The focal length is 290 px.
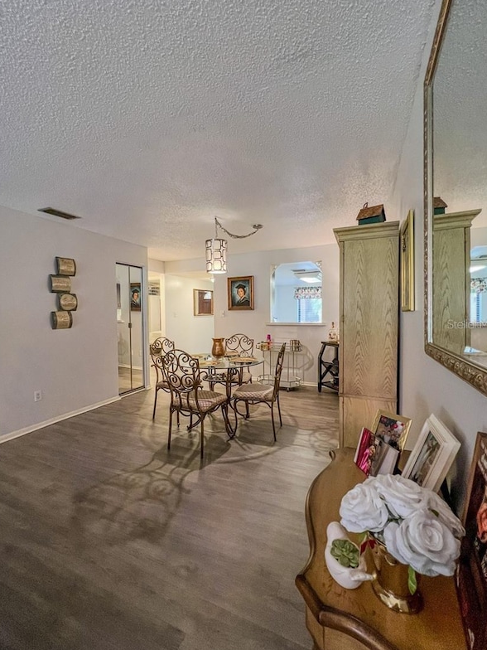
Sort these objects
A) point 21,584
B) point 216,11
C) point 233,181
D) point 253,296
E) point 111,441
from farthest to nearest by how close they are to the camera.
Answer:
1. point 253,296
2. point 111,441
3. point 233,181
4. point 21,584
5. point 216,11

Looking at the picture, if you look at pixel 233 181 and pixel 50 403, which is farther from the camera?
pixel 50 403

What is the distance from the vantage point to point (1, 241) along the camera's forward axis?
120 inches

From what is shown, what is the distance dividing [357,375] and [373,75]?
66.2 inches

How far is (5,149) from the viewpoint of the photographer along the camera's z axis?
2.02 meters

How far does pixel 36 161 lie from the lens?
221 centimetres

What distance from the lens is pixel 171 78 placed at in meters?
1.41

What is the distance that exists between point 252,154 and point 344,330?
143 centimetres

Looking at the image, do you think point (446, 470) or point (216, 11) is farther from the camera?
point (216, 11)

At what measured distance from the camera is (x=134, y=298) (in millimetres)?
5093

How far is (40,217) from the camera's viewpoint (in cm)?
340

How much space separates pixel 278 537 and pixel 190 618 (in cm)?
65

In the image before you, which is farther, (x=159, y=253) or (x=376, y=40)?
(x=159, y=253)

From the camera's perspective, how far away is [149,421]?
369cm

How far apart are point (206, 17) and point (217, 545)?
8.23ft

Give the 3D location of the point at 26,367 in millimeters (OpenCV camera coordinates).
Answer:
(-2468, 486, 3309)

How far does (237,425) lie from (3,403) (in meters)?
2.53

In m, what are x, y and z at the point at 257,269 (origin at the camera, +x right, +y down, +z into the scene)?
(0.27, -1.07, 5.67)

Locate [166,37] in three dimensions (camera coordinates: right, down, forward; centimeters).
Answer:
(-32, -118, 120)

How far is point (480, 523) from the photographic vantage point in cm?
59

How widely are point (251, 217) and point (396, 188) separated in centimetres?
166

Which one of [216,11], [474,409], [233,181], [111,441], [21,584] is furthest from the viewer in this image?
[111,441]

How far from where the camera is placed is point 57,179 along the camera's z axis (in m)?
2.51
